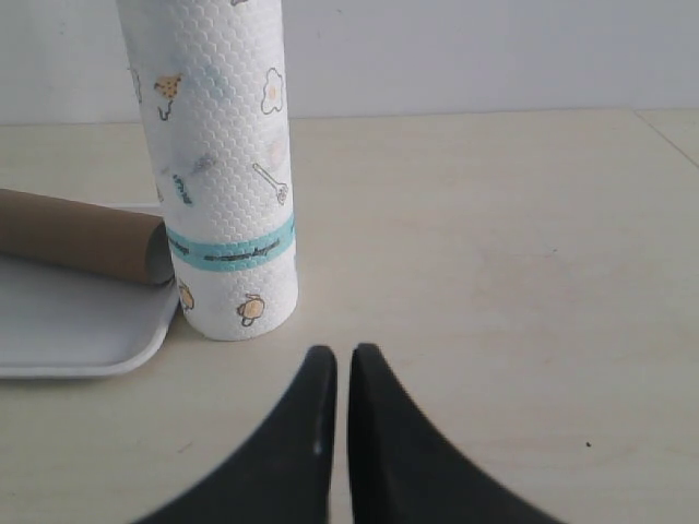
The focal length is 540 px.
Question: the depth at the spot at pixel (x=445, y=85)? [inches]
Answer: 26.1

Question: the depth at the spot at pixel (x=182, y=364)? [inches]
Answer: 13.9

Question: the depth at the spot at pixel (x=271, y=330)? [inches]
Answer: 14.9

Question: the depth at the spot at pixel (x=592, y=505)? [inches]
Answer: 10.7

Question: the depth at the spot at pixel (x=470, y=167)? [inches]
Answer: 22.6

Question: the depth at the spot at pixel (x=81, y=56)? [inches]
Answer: 24.9

